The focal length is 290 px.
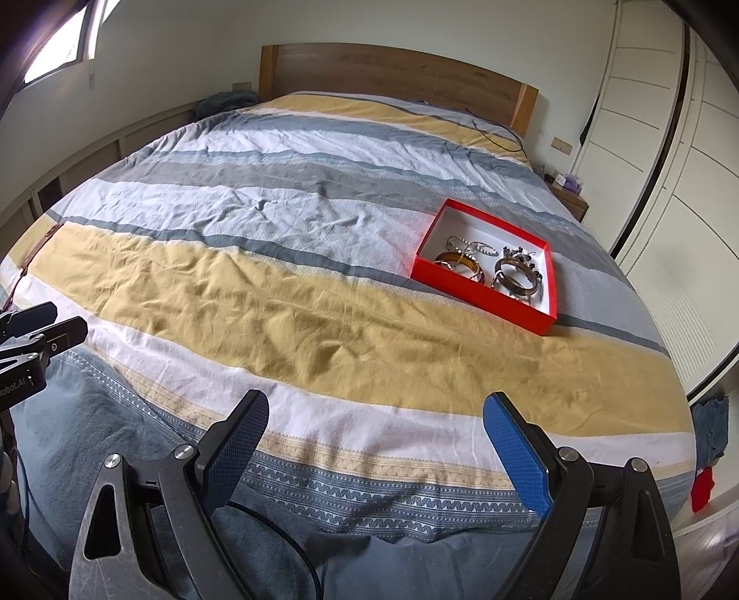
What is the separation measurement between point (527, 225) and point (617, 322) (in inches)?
11.18

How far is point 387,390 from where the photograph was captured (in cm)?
25.3

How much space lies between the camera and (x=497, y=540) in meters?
0.157

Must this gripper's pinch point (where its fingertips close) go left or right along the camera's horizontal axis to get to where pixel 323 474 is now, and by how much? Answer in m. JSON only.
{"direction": "left", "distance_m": 0.041}

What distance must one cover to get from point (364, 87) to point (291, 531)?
2008 millimetres

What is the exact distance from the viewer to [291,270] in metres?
0.343

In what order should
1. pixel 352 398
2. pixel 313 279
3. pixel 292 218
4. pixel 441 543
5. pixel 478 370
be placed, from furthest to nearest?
pixel 292 218, pixel 313 279, pixel 478 370, pixel 352 398, pixel 441 543

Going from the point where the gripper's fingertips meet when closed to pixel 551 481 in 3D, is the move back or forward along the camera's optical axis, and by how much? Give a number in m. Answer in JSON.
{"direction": "back", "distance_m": 0.071}

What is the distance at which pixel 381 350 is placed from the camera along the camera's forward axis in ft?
0.927

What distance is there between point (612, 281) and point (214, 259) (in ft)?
2.466

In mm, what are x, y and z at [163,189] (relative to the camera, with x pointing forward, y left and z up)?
(462, 479, 281)

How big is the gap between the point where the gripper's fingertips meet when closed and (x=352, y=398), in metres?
0.123

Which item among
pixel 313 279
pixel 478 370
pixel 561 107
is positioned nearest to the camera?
pixel 478 370

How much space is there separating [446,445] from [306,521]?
12.9cm

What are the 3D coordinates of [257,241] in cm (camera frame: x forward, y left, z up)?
(36.6, 16.6, 10.3)

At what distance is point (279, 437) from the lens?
7.91 inches

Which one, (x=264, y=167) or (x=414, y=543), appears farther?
(x=264, y=167)

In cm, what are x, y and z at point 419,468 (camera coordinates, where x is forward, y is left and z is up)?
(19.6, -3.3, -11.8)

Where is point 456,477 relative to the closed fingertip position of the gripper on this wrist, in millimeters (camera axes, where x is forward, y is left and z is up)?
(62, -62, -92)

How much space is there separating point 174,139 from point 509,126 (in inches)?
72.77

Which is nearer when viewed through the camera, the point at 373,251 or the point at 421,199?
the point at 373,251

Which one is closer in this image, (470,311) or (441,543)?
(441,543)

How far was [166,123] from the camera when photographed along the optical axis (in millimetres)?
1148

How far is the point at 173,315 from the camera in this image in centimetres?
26.1

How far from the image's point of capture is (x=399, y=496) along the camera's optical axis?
7.17 inches

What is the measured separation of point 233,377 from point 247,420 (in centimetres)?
16.5

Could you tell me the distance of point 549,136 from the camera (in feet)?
4.684
